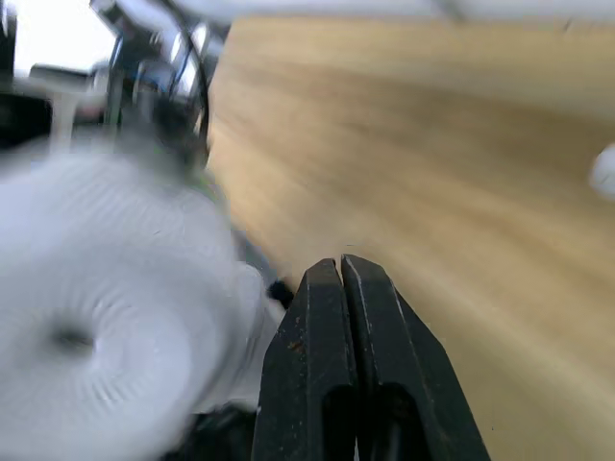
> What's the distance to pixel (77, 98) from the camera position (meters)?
0.146 meters
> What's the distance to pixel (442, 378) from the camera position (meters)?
0.062 meters
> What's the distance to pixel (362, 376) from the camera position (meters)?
0.062 meters
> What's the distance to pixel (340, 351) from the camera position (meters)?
0.061 meters
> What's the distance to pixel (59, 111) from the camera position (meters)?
0.145 meters
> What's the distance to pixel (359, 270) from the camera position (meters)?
0.082 meters
